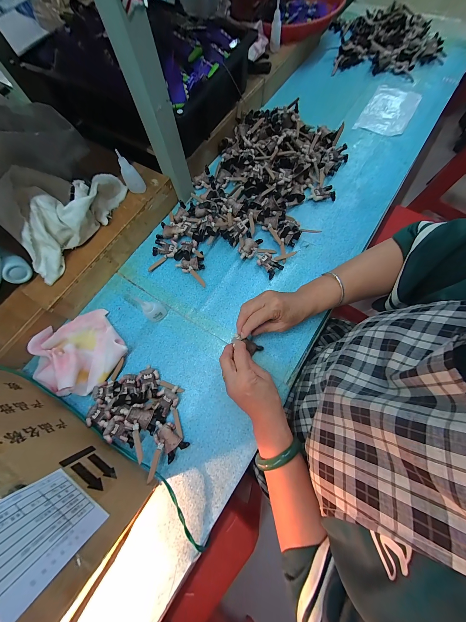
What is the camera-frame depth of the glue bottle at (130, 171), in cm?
41.2
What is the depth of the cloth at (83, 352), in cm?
37.4
